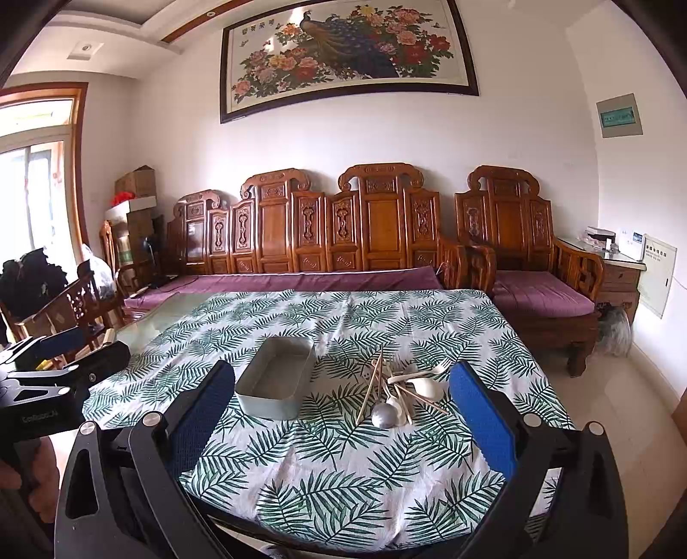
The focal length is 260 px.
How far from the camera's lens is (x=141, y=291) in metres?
1.48

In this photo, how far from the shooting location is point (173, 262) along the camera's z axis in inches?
73.77

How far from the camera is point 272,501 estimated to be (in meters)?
0.27

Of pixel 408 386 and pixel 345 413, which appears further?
pixel 408 386

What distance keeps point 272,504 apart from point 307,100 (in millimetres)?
1906

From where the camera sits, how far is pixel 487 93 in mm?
1157

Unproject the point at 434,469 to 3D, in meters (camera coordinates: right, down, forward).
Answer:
(0.134, 0.260, 0.303)

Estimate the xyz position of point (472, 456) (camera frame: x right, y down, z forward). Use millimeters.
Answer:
(200, 252, 309)

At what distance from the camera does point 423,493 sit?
10.54 inches

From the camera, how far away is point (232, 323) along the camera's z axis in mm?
803

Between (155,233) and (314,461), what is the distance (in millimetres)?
2306

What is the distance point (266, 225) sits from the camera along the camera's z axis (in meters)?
1.67

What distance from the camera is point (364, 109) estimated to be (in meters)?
1.38

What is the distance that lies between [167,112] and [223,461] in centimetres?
261.2

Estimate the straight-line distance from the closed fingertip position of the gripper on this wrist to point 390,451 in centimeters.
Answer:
31.4

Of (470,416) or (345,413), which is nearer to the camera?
(470,416)

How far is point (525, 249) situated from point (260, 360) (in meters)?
1.59

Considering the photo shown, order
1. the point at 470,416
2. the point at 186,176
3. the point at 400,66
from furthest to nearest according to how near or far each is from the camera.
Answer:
the point at 186,176, the point at 400,66, the point at 470,416

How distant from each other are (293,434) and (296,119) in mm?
1754

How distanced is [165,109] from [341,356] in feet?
8.40

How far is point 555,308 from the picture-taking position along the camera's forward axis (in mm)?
880

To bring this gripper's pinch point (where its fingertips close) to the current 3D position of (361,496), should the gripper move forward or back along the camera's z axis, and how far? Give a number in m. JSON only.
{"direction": "forward", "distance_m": 0.149}

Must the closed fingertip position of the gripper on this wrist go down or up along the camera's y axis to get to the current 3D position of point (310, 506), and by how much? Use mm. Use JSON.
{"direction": "down", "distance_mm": 251}

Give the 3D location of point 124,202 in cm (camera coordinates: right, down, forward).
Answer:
(-169.9, -68.4, 145.7)

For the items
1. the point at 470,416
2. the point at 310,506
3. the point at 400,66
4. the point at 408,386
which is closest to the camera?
the point at 470,416

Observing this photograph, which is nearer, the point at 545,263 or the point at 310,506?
the point at 310,506

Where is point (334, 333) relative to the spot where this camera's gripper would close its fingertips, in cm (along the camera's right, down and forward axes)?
(-2.1, 8.0, 57.6)
